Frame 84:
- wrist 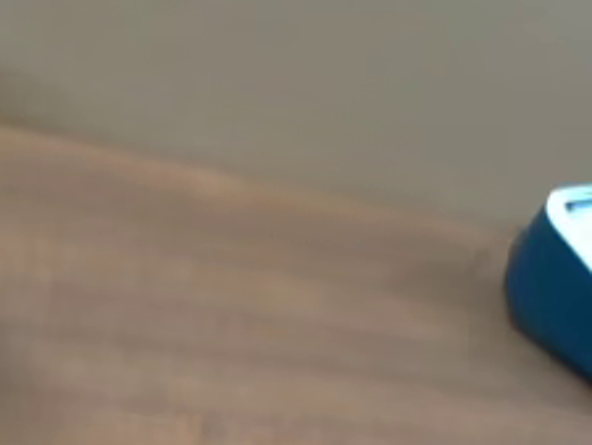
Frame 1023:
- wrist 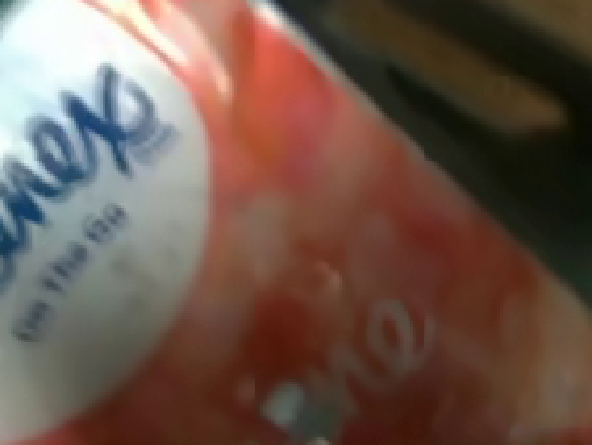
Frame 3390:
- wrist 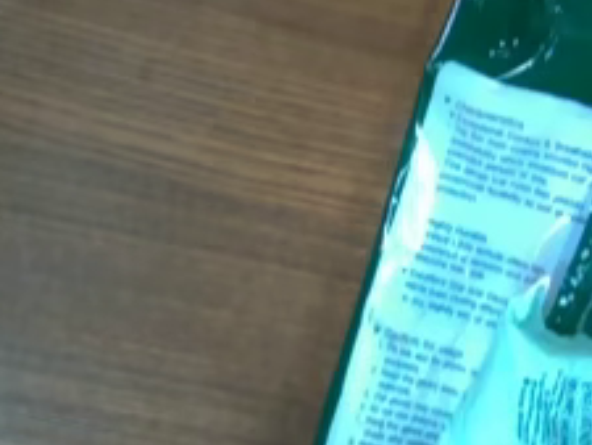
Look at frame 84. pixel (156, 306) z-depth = 46.2 cm.
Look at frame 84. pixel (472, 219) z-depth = 70.5 cm.
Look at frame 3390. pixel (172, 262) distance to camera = 24.7 cm.
